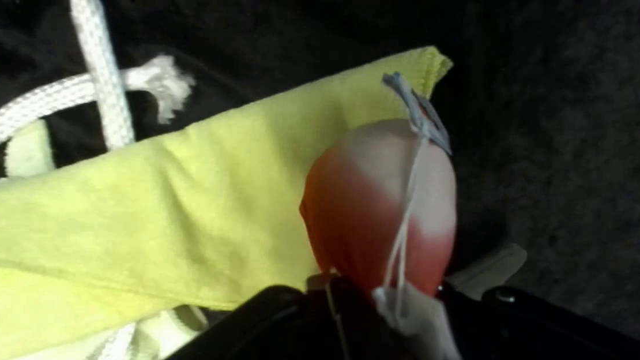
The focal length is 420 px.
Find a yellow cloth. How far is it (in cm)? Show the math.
Location: (158, 227)
Opposite edges: (160, 136), (212, 307)
Span in the image = sqrt((212 - 160)^2 + (307 - 136)^2) = 179 px
Actual span: about 8.6 cm
Distance from the camera = focal length * actual span / span in the image = 420 * 8.6 / 179 = 20.2 cm
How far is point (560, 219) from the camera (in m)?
0.237
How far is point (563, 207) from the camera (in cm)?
23.4
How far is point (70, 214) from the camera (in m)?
0.186
